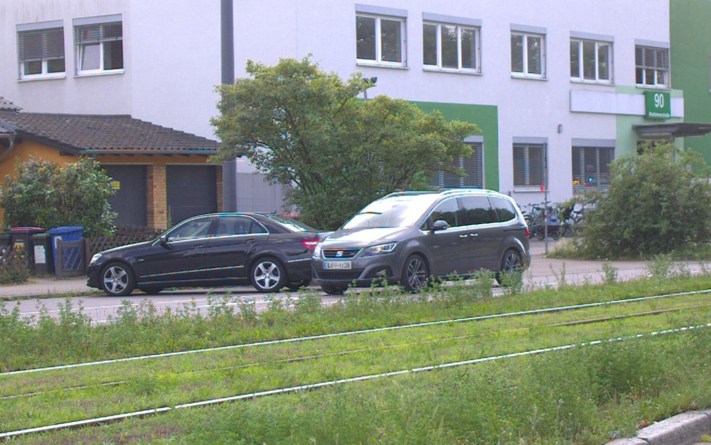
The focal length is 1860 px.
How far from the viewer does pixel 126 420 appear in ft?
40.9

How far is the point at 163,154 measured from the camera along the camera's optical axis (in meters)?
48.1

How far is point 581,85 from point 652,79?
5.38 m

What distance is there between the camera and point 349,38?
54.5m

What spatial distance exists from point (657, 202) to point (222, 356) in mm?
31305

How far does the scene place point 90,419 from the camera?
41.3ft

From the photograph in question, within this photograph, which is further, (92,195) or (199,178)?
(199,178)

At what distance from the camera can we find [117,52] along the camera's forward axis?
189 feet

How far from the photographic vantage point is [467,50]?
63809 mm

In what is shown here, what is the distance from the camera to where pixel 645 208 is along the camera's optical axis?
156 ft

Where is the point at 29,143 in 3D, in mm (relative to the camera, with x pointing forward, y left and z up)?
(46604, 8201, 1975)

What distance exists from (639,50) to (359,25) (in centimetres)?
1781

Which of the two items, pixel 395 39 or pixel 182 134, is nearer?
pixel 182 134

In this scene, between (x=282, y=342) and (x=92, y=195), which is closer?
(x=282, y=342)

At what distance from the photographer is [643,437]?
10.0 meters

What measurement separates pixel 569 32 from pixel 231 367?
50.3m

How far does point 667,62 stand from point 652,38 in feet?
6.15

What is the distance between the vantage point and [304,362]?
54.6 feet

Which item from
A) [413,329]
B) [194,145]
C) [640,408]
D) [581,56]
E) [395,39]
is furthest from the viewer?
[581,56]

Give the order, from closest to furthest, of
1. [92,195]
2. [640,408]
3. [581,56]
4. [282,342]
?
[640,408]
[282,342]
[92,195]
[581,56]

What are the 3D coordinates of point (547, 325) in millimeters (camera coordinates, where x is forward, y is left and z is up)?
(21032, -2156, -1154)

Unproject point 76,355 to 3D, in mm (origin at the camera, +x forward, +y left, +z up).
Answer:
(17330, 2601, -1230)

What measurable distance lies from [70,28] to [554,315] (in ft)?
126
